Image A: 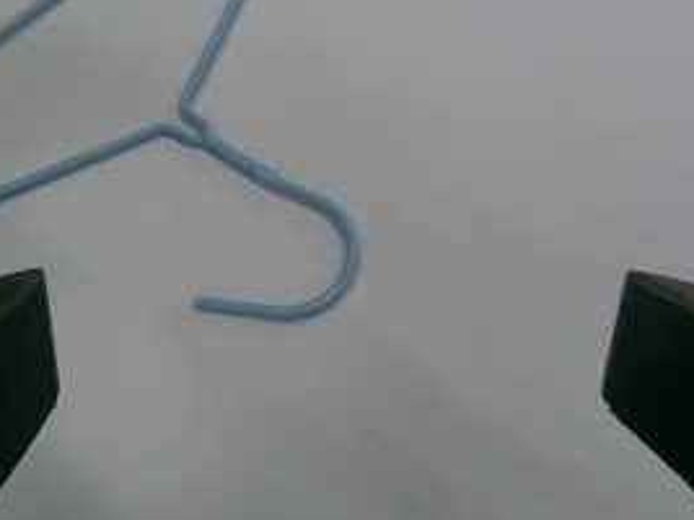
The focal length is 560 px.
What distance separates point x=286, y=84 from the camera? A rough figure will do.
23 centimetres.

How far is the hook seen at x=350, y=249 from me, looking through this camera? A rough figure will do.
20 centimetres.

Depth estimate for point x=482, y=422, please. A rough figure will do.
18 centimetres.

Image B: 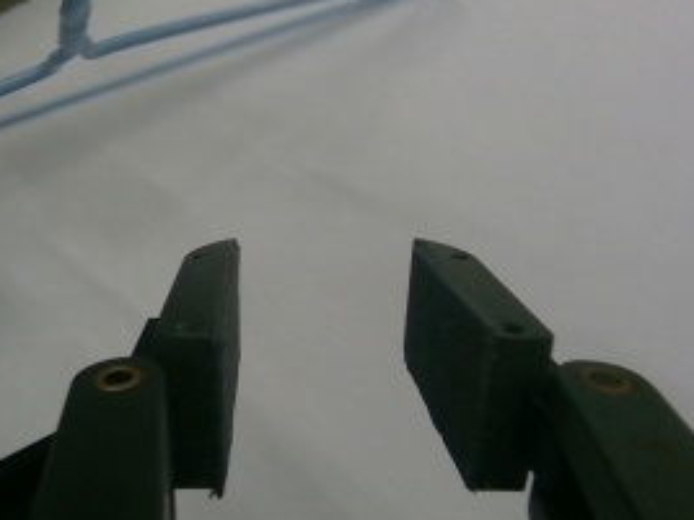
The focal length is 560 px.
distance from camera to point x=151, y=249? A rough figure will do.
22 centimetres.

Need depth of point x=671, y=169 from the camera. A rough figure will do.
24 centimetres.

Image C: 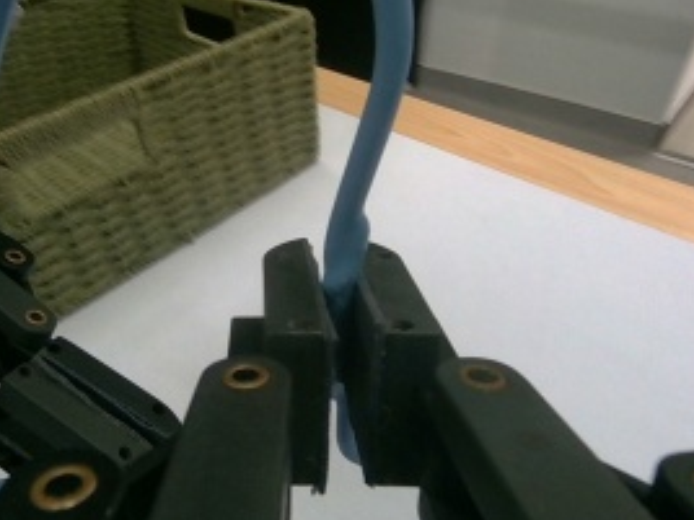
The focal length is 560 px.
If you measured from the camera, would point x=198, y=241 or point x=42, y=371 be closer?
Point x=42, y=371.

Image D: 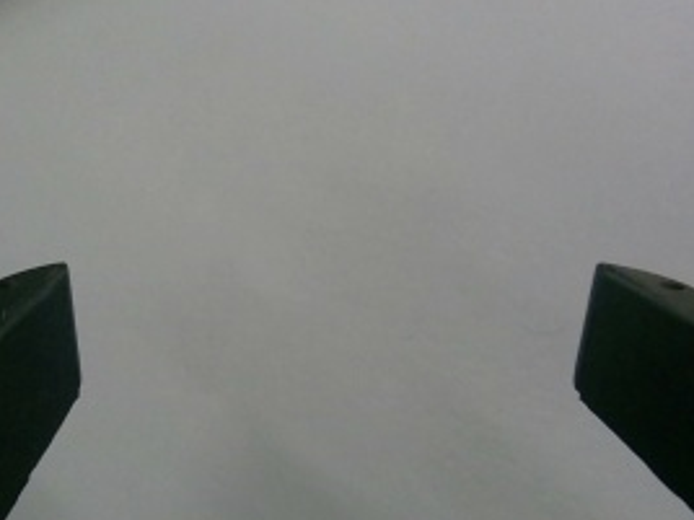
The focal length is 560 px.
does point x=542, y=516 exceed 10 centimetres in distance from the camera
Yes.

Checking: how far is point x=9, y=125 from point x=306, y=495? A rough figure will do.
24 centimetres.

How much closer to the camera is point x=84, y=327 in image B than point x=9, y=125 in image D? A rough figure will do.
8 centimetres.

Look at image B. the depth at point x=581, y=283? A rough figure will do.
21 centimetres.

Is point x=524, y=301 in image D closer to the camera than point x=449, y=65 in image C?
Yes.

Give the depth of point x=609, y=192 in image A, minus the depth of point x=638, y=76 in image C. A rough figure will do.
-148 centimetres.

